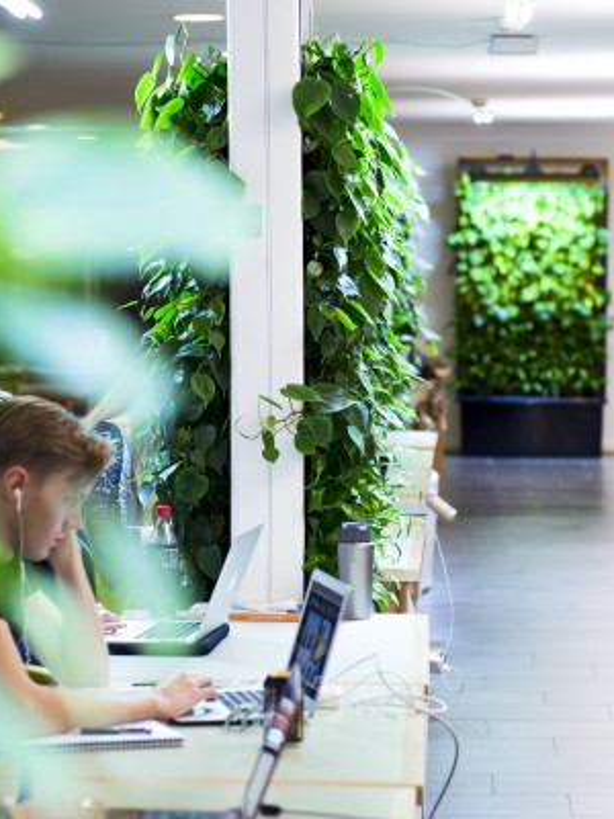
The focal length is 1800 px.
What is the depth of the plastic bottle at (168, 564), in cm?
551.2
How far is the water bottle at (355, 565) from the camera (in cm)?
484.8
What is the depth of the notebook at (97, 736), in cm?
341.2
